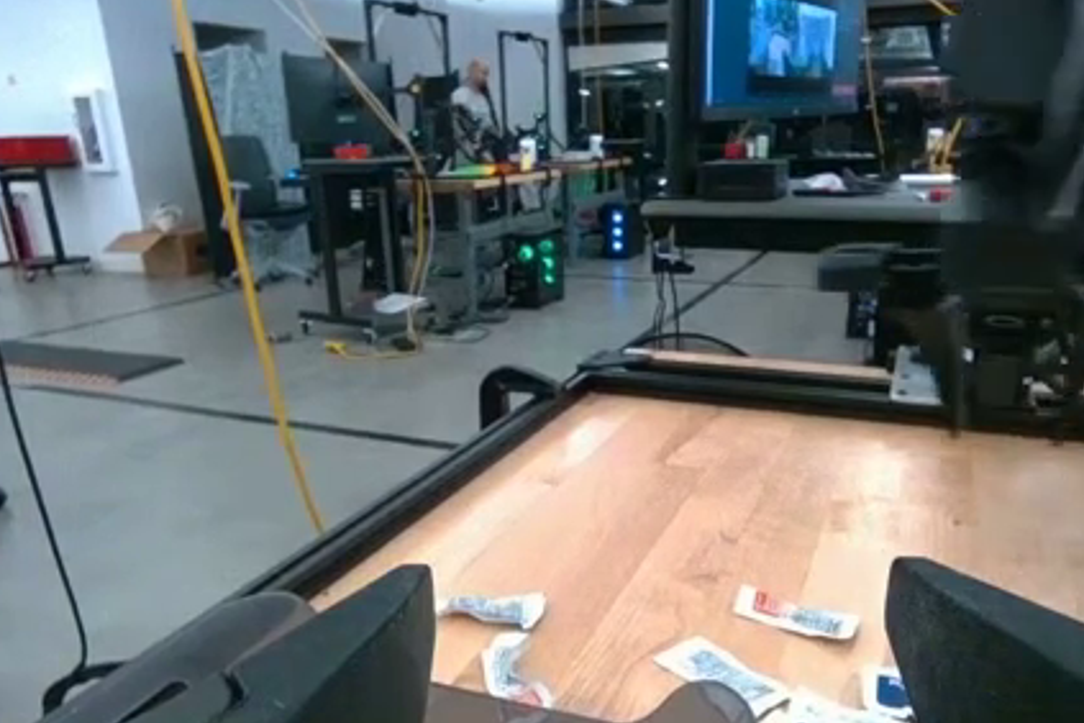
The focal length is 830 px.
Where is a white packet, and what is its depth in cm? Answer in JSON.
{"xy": [693, 657], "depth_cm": 40.1}
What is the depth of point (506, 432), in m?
0.675
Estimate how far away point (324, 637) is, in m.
0.083
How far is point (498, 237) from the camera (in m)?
4.774
